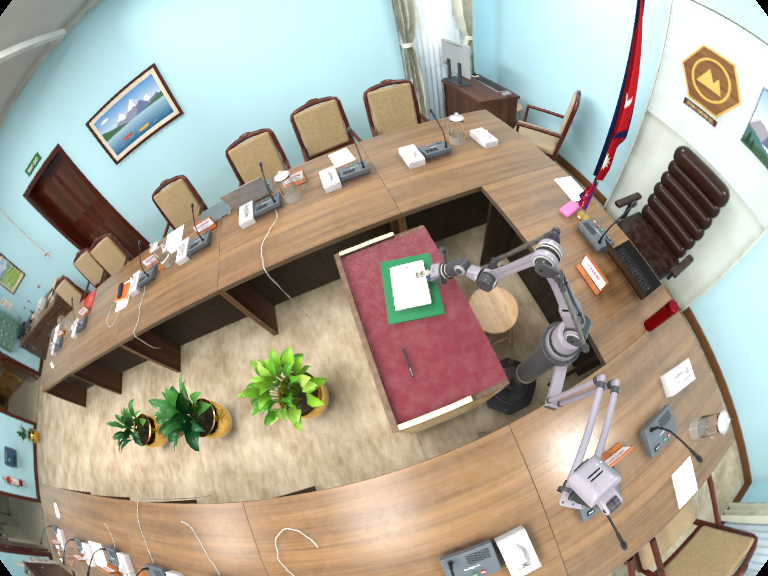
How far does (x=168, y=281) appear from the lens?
5.356 ft

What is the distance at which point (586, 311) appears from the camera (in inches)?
41.10

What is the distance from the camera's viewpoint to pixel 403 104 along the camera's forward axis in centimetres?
213.8

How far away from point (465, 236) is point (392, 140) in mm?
984

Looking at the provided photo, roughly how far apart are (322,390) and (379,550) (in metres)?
1.04

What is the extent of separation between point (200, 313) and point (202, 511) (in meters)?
1.55

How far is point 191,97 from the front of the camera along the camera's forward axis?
1929 mm

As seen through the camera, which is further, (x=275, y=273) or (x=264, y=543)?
(x=275, y=273)

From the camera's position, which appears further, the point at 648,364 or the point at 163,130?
the point at 163,130

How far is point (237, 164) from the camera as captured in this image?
2063mm

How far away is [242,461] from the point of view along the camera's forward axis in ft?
5.41

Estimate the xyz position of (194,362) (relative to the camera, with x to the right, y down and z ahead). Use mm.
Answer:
(-1738, 683, 2139)

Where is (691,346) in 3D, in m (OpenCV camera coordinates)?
(1.559, 0.297, 0.801)

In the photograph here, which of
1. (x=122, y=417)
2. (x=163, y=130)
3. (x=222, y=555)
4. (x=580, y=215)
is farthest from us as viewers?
(x=163, y=130)

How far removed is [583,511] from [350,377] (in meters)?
1.59

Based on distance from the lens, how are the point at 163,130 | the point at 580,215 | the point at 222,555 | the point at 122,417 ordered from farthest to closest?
the point at 163,130 > the point at 122,417 > the point at 580,215 > the point at 222,555

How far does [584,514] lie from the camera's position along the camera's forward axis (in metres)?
0.61

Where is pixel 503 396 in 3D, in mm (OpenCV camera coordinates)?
(723, 656, 1526)

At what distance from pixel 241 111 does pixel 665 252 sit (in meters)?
3.96

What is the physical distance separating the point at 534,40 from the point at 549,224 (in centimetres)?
241.9

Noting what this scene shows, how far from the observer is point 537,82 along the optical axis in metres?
2.22

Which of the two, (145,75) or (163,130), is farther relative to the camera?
(163,130)

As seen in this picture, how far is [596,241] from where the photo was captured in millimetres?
1136
